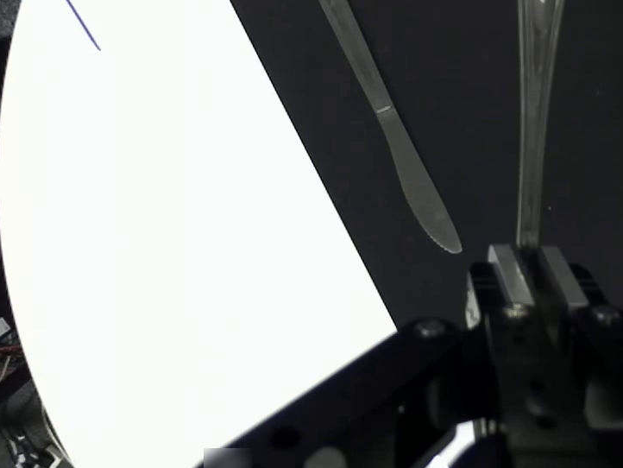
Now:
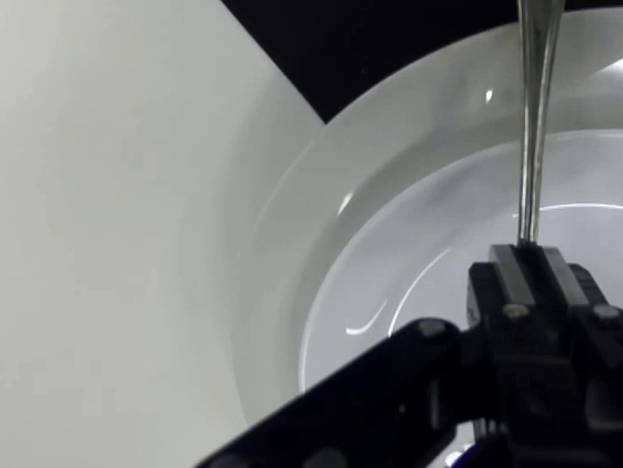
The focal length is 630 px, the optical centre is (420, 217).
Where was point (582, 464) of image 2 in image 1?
on the gripper
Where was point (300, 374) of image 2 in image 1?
hidden
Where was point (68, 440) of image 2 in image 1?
[235, 430]
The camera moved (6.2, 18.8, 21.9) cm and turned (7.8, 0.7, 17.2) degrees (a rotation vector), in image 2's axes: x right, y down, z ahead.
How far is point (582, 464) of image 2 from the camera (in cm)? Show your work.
Match in image 1: it moves with the camera, so can't triangulate
Depth by eye ≈ 7.8 cm
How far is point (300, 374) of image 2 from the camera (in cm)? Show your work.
Match in image 1: hidden, so can't triangulate
Depth by eye ≈ 21.2 cm
